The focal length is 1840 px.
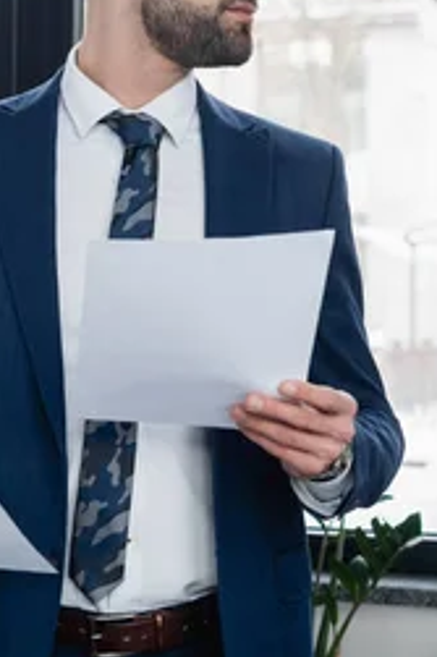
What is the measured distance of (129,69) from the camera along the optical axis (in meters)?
1.92

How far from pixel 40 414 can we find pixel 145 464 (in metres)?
0.11

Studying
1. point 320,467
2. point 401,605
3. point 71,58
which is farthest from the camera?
point 401,605

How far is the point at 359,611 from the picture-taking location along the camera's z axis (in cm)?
274

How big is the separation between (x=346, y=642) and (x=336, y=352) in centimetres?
94

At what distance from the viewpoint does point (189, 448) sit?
1845 mm

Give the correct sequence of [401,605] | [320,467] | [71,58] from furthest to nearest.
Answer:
[401,605] > [71,58] > [320,467]

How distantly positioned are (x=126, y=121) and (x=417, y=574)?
113 centimetres

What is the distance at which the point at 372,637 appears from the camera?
273 centimetres

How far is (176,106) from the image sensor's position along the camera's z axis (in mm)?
1927

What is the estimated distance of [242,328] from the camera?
61.6 inches

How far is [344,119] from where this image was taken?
285 cm

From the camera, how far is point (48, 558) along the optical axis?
178cm

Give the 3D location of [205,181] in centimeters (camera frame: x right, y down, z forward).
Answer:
(-1, -15, 189)

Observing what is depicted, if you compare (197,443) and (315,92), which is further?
(315,92)

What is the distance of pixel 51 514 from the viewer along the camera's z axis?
180 centimetres

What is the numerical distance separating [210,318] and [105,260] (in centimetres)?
10

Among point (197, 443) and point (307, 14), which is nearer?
point (197, 443)

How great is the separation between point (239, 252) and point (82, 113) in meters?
0.46

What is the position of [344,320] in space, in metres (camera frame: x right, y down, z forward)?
(0.13, -0.01, 1.92)

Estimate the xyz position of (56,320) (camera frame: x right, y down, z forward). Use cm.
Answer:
(-16, -1, 182)

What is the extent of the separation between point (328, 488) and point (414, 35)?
1.22 metres

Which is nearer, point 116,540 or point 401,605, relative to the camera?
point 116,540
